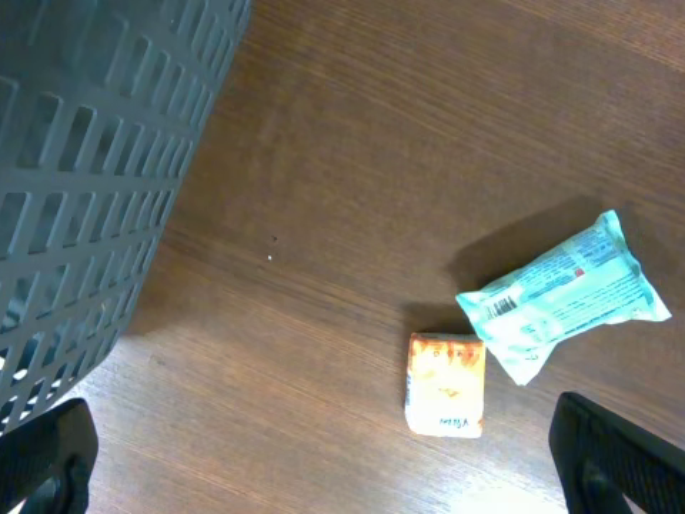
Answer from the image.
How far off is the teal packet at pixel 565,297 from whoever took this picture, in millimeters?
322mm.
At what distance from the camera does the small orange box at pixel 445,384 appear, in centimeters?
34.7cm.
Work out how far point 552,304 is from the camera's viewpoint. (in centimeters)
32.3cm.
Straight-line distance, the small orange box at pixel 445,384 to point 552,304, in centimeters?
9.5cm.
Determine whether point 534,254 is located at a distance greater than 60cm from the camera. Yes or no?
No.
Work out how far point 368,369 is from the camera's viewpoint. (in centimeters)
37.6cm.
